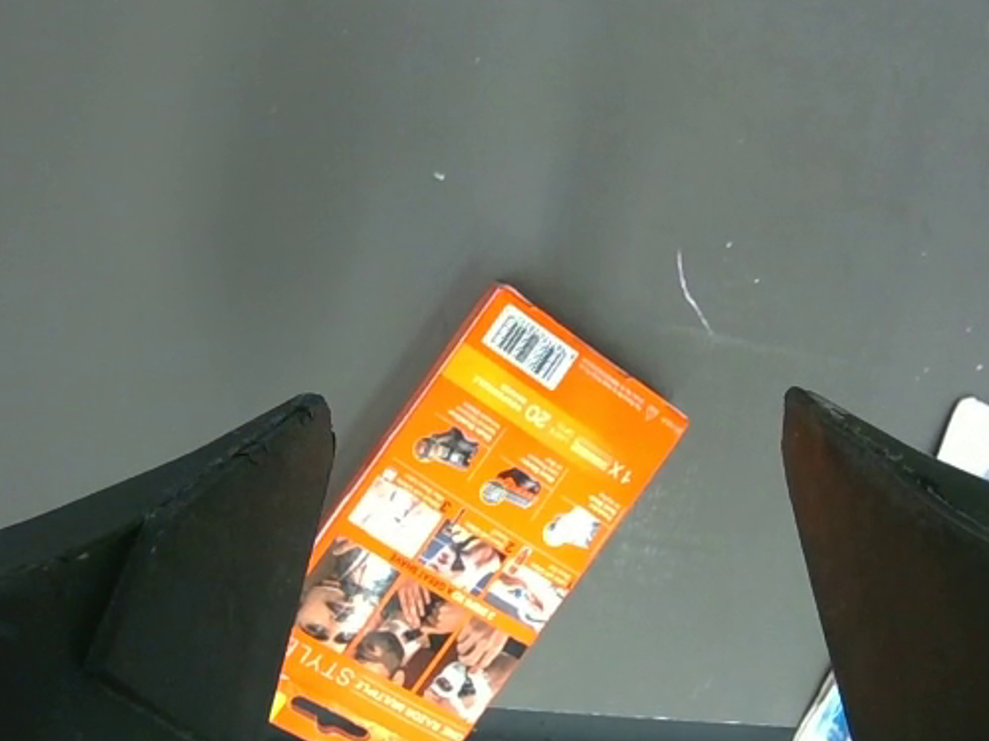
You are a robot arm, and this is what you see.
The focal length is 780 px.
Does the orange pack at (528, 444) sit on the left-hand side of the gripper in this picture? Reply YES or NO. YES
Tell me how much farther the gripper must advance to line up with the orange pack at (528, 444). 77 millimeters
